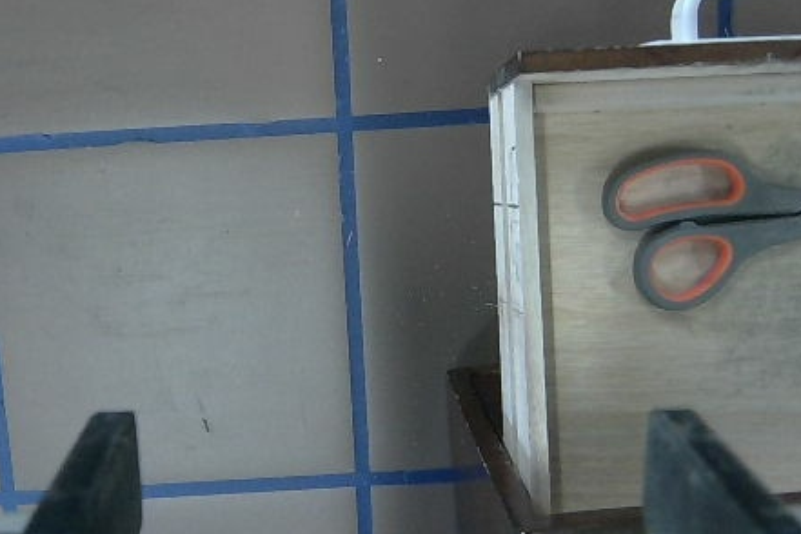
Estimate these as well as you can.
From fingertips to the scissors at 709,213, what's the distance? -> The straight-line distance between the gripper tips and the scissors at 709,213 is 0.314 m.
